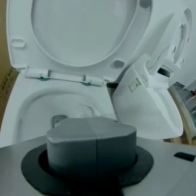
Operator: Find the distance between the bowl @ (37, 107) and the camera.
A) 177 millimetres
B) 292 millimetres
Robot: B) 292 millimetres
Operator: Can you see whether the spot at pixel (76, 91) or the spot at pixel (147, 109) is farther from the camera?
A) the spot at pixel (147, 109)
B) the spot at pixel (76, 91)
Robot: A) the spot at pixel (147, 109)
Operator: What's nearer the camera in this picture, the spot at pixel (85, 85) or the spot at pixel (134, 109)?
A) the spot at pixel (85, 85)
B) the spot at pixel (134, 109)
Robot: A) the spot at pixel (85, 85)
